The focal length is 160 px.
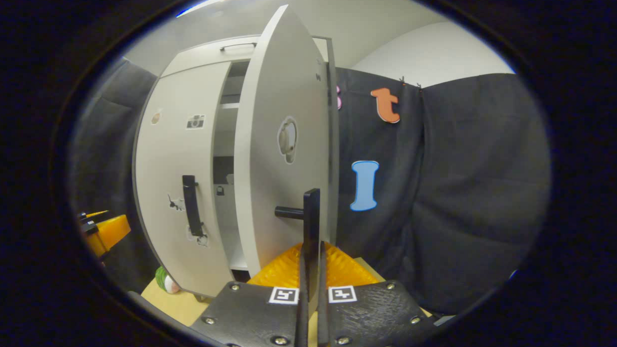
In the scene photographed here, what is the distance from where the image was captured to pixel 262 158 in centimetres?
12.2

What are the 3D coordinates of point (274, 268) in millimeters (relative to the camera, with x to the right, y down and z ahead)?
(-25, 77, 95)

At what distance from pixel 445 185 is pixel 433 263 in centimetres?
51.5

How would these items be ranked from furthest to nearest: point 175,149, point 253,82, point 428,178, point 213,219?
point 428,178 > point 213,219 > point 175,149 > point 253,82

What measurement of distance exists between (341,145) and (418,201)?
1.962 ft

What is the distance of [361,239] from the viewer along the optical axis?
0.792 metres

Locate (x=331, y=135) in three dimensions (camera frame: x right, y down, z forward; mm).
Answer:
(45, -88, 313)

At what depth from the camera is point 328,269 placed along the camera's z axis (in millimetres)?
92

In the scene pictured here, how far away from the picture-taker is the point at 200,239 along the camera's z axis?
264 millimetres

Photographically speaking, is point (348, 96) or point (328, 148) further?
point (348, 96)

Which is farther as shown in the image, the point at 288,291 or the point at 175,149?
the point at 175,149

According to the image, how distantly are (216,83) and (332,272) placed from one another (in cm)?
38.0

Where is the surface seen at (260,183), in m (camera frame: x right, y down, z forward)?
(-0.037, 0.008, 0.119)

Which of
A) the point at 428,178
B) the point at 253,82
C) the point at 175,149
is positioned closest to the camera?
the point at 253,82

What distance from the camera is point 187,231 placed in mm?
254

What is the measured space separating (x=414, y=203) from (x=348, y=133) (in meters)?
0.620

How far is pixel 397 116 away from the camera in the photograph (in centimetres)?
77.8

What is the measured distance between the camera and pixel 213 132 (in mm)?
259

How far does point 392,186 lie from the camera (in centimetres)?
78.0

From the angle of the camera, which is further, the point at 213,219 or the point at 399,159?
the point at 399,159

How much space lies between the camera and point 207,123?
0.247 meters

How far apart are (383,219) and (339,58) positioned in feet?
8.538

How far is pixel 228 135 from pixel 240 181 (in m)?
0.480
